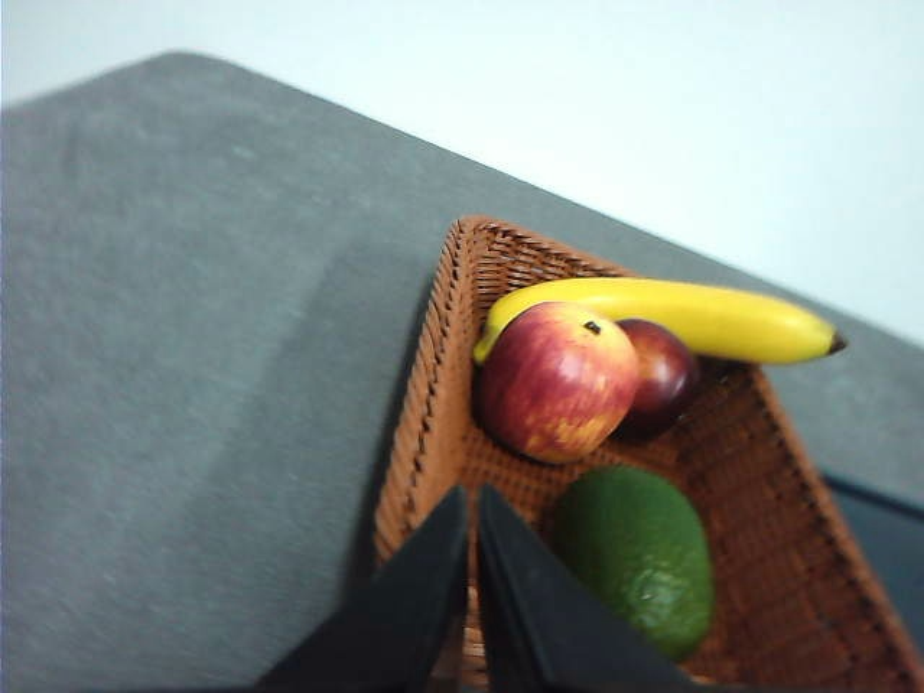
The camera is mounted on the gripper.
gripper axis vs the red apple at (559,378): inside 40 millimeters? no
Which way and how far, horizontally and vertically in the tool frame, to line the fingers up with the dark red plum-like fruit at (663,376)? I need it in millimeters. right 97 and down 62
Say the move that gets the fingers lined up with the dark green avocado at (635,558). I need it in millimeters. right 53 and down 71
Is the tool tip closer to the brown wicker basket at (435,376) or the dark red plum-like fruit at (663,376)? brown wicker basket
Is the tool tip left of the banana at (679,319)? yes
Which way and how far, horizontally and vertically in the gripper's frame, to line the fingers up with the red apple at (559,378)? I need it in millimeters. right 37 and down 41
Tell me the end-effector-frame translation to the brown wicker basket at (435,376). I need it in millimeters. left 15, down 27 and forward 125
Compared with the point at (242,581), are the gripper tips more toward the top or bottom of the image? top
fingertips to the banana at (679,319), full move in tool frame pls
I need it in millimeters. right 119, down 48 and forward 258
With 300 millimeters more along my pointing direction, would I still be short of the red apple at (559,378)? no
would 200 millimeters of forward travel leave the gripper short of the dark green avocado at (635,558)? no
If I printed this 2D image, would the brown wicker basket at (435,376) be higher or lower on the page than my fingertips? higher
